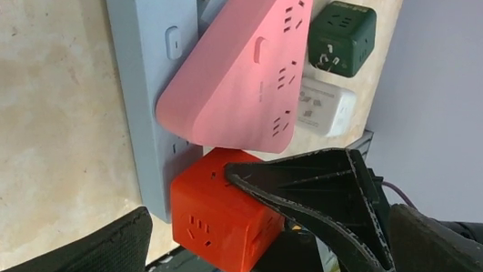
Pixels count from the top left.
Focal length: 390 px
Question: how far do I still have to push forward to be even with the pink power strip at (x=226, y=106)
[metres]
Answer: About 0.097 m.

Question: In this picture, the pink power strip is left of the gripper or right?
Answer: It's left for the pink power strip.

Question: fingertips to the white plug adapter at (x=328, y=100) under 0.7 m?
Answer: Yes

